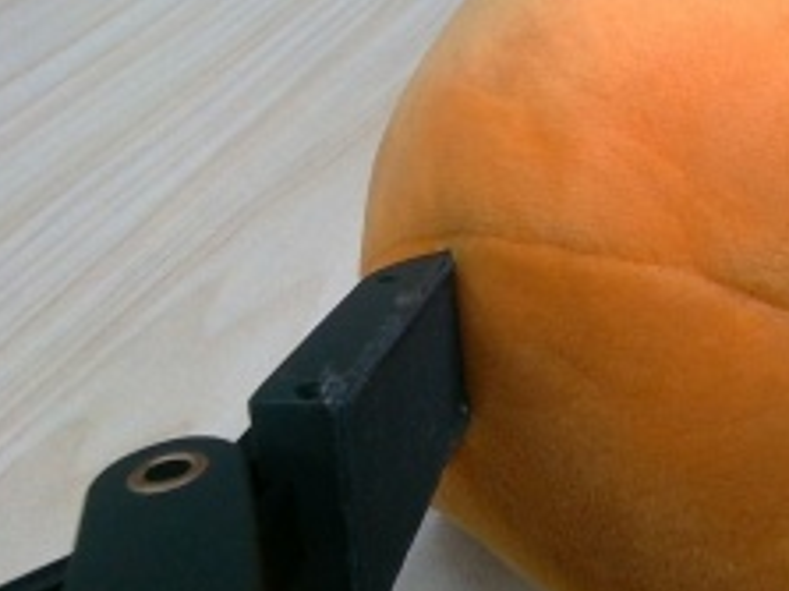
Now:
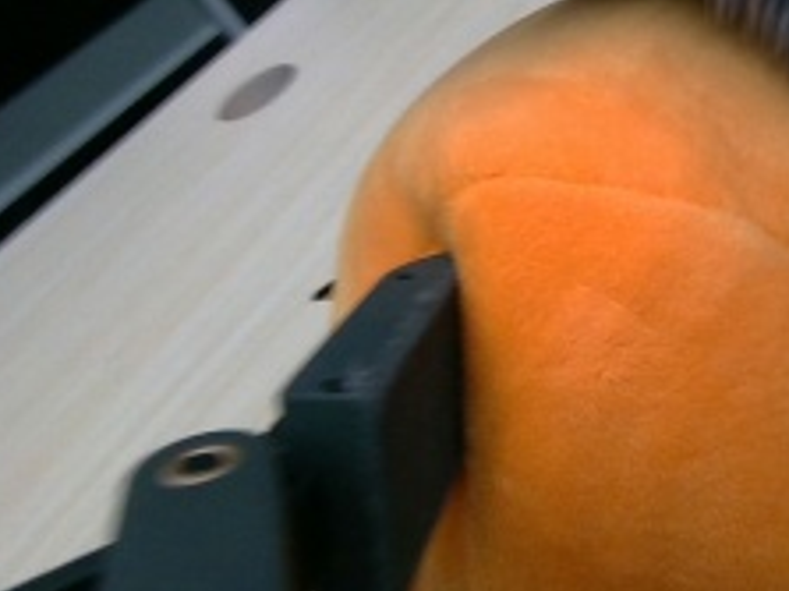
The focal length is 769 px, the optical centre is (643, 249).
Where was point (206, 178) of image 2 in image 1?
out of view
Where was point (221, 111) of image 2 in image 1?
out of view
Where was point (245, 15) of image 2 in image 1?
out of view
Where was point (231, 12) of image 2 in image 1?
out of view
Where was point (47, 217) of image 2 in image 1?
out of view
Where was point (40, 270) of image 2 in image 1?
out of view
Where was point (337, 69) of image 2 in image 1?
out of view
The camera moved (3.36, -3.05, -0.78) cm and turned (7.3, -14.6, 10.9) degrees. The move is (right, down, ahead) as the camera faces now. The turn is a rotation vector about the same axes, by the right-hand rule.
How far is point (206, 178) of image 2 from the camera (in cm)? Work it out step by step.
In image 1: out of view, so can't triangulate
Depth by eye ≈ 37.7 cm
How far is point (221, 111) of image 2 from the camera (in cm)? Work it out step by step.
In image 1: out of view, so can't triangulate
Depth by eye ≈ 42.8 cm
